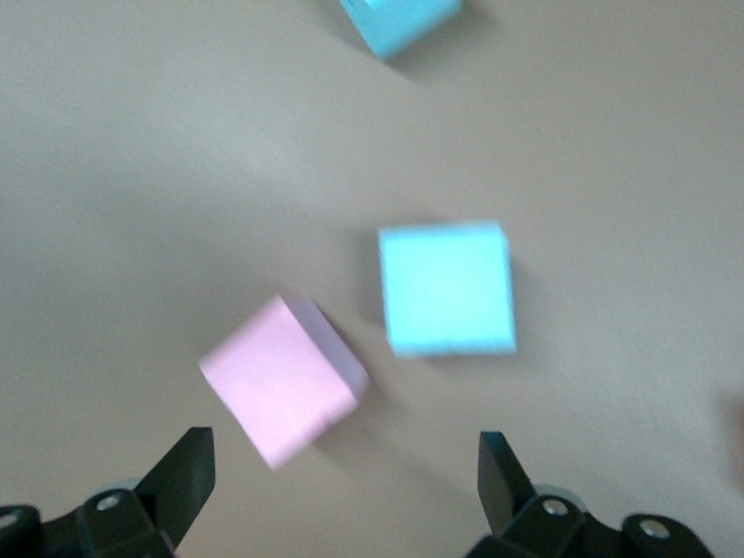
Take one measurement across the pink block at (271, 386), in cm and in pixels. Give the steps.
Real span ≈ 7.6 cm
Opposite edges: (234, 415), (338, 335)
Span in pixels = √((338 - 234)² + (415 - 335)²) = 131 px
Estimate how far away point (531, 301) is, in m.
0.28
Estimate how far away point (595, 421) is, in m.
0.27
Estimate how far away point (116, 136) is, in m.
0.31
